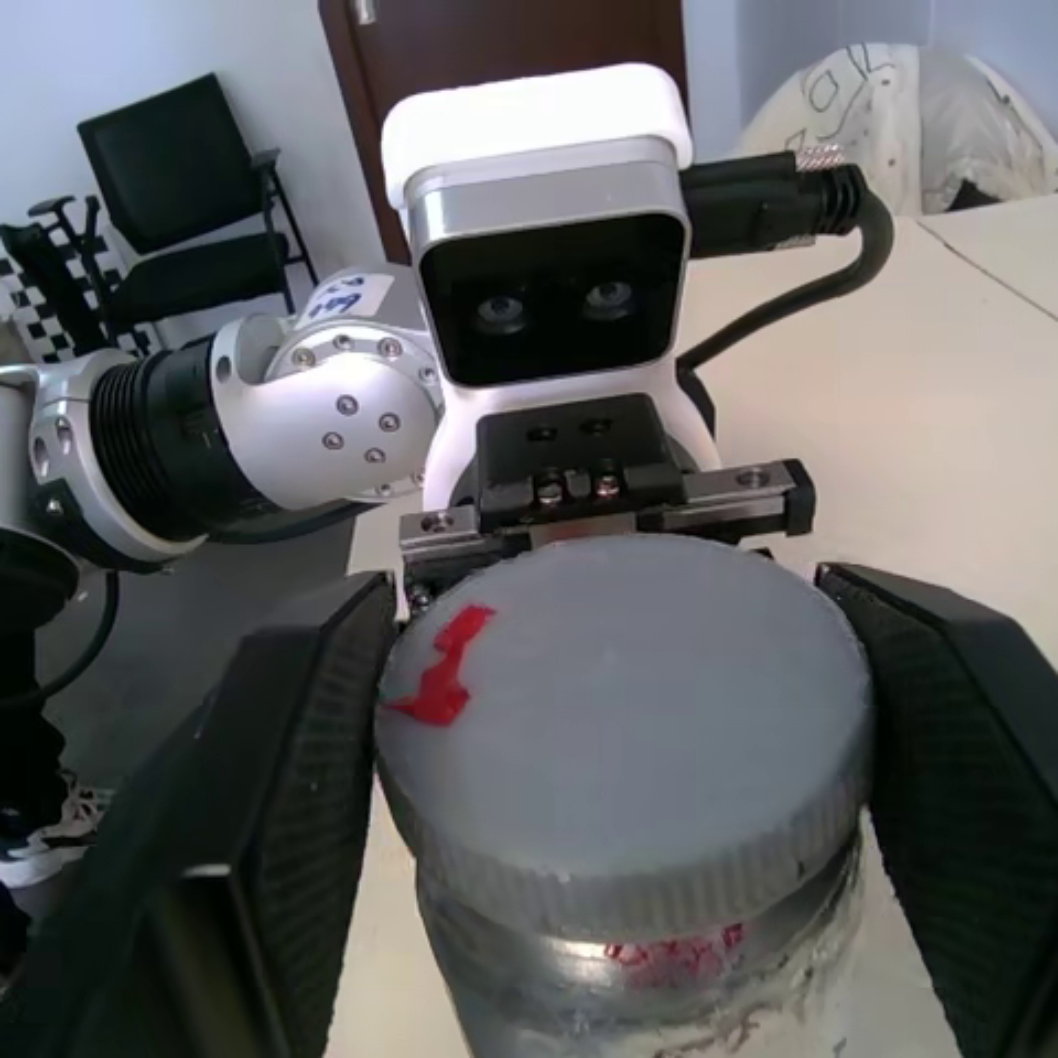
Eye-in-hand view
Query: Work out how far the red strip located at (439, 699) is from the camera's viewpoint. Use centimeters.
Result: About 8.5 cm from the camera.
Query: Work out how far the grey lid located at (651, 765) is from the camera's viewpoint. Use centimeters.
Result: About 7.5 cm from the camera.
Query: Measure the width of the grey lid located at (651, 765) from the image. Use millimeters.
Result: About 45 mm.
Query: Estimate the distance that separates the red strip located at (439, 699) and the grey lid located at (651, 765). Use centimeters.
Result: About 2.2 cm.
